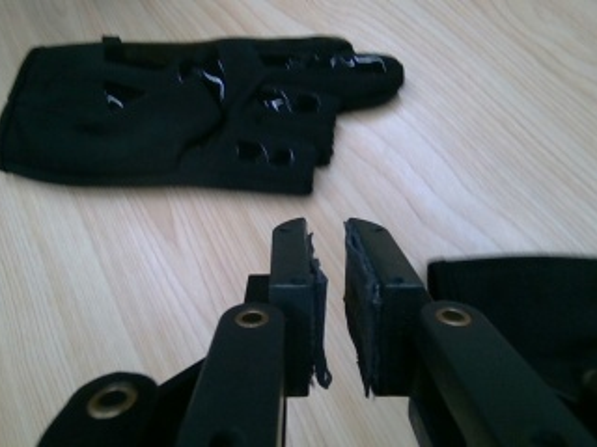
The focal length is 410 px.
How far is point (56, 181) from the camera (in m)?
0.218
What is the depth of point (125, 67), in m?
0.227
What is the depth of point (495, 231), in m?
0.186
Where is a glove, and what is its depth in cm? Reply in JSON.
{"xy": [206, 114], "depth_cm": 21.2}
